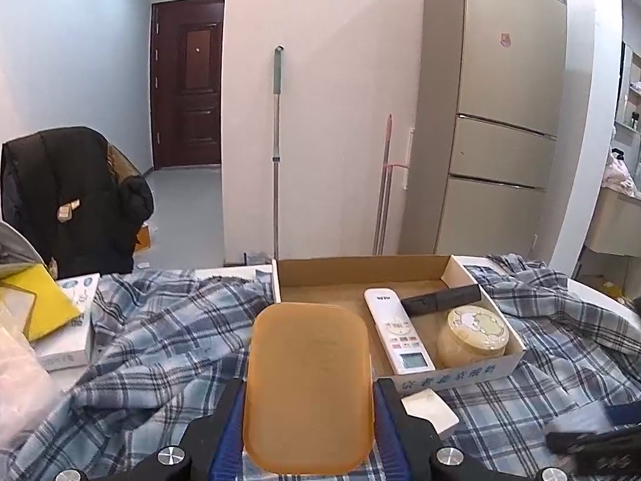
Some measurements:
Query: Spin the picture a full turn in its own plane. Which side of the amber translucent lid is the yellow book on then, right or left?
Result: left
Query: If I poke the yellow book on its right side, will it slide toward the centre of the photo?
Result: no
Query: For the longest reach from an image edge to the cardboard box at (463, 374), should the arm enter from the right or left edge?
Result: left
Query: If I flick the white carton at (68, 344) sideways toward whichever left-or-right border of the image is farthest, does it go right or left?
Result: right
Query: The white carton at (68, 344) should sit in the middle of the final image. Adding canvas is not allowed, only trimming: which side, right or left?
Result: right
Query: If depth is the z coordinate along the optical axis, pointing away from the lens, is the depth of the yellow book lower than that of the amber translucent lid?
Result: no
